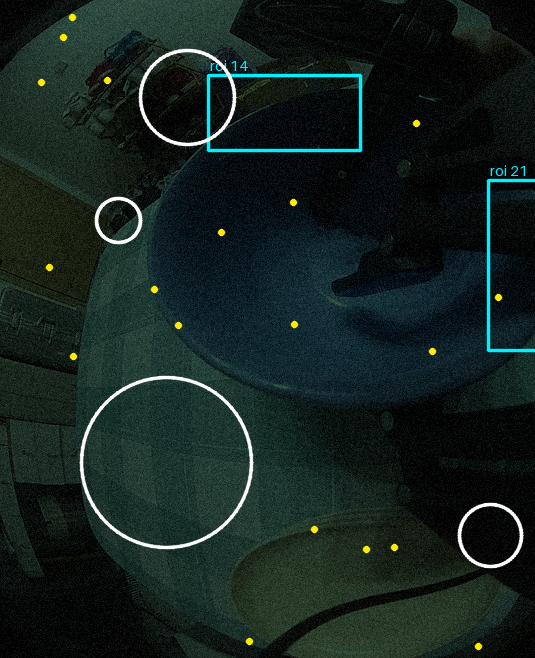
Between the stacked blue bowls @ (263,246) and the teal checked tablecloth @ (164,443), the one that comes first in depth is the stacked blue bowls.
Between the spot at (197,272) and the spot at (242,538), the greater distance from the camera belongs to the spot at (242,538).
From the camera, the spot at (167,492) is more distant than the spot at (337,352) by 11.7 centimeters.
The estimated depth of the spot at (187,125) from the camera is 102.1 centimeters.
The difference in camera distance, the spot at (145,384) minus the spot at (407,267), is 20.0 centimeters.
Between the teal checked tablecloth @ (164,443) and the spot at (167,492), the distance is 5.9 centimeters.
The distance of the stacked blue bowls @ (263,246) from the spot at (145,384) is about 22.6 centimeters.
